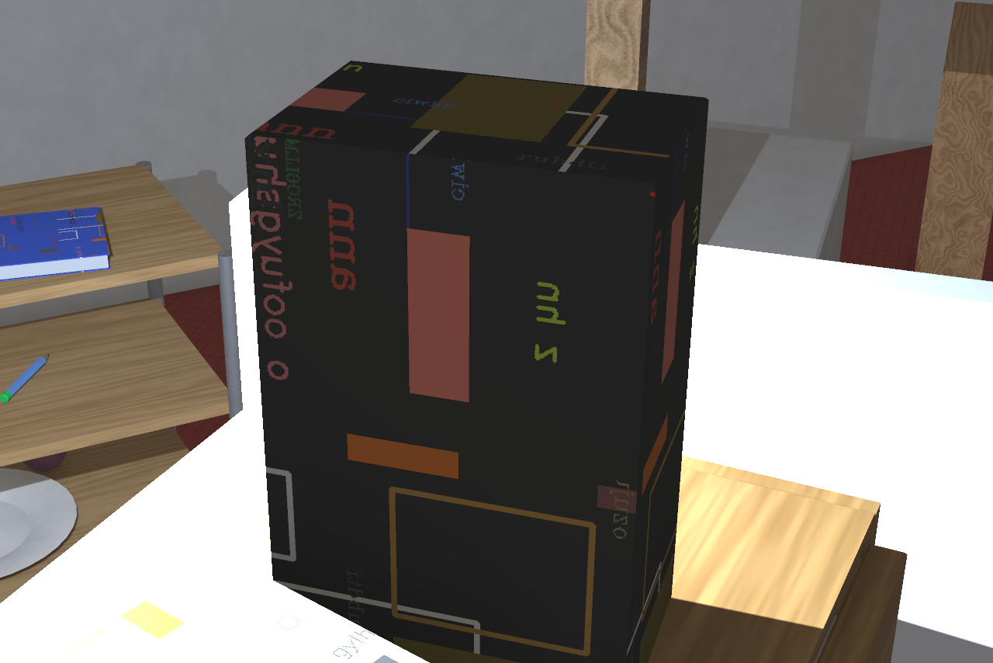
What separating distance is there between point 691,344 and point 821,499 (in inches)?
5.54

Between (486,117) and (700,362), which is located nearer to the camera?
(486,117)

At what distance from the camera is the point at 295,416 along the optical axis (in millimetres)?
376

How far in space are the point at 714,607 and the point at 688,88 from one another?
337.3cm

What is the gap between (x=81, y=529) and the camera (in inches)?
63.91

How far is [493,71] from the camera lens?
3.446 metres

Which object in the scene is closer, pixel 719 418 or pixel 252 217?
pixel 252 217

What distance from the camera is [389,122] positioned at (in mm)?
356

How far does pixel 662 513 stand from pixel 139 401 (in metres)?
1.208

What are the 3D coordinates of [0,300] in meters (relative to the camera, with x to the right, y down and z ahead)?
(-0.443, -0.027, 1.388)

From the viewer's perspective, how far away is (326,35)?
322.2cm

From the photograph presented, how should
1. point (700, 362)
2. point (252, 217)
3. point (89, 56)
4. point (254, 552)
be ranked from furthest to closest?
point (89, 56) → point (700, 362) → point (254, 552) → point (252, 217)

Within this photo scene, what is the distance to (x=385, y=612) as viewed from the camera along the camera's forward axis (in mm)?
394

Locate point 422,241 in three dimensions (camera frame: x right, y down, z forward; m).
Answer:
(-0.016, -0.020, 0.345)

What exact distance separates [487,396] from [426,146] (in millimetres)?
59

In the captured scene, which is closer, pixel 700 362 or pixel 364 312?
pixel 364 312

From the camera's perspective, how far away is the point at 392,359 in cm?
36.1

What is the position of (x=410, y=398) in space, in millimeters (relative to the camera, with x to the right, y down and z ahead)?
(-20, 16, 364)

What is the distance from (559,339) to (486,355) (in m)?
0.018

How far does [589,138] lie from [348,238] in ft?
0.192

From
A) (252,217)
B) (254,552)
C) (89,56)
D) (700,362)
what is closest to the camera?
(252,217)

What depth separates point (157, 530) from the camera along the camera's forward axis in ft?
1.536

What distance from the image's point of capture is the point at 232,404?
1.539 meters
